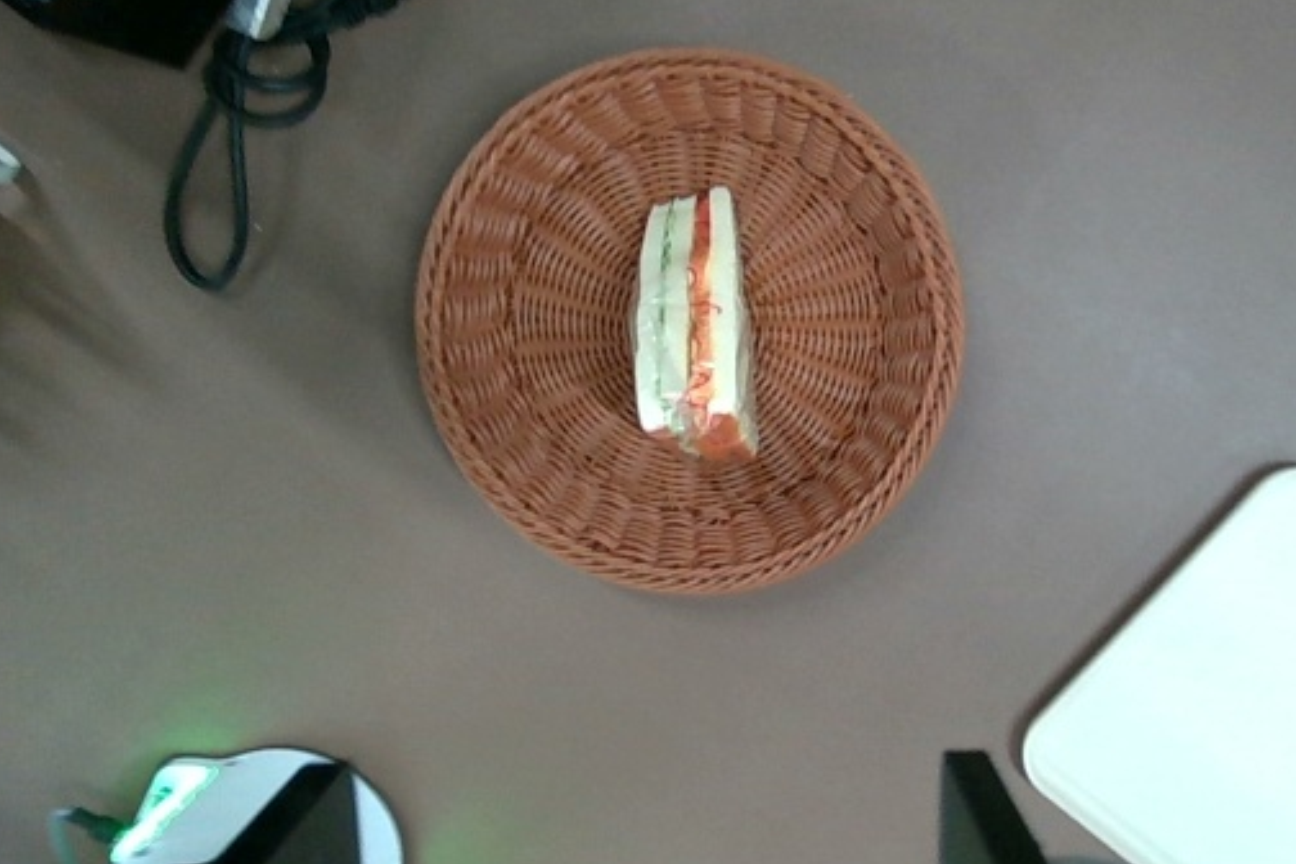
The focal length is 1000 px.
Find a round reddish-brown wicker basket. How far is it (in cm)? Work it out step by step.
Position in the image: (528, 284)
Opposite edges: (417, 321), (963, 321)
Size in pixels = 963 - 417 = 546 px
Physical size ~ 29.5 cm
Depth = focal length * physical size / size in pixels = 1000 * 29.5 / 546 = 54.0 cm
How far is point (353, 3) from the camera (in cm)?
54.7
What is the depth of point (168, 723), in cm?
63.6
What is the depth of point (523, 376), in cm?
58.3
